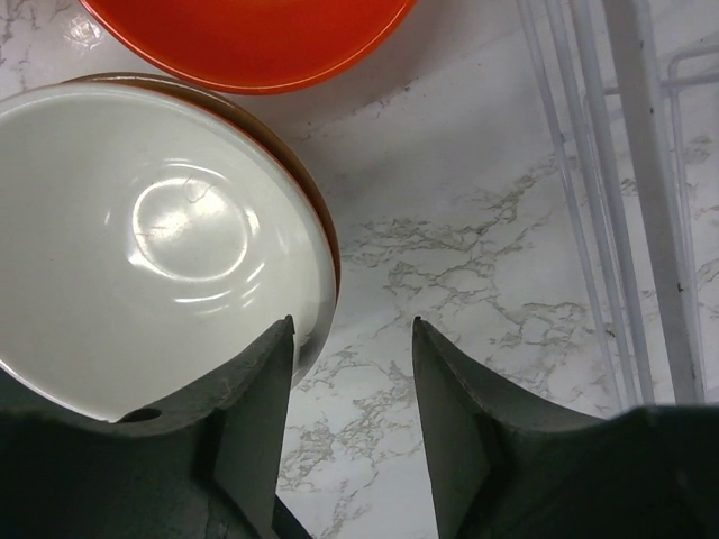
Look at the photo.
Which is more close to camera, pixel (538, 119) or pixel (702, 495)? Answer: pixel (702, 495)
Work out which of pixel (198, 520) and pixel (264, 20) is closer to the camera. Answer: pixel (198, 520)
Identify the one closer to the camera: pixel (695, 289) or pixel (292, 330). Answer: pixel (292, 330)
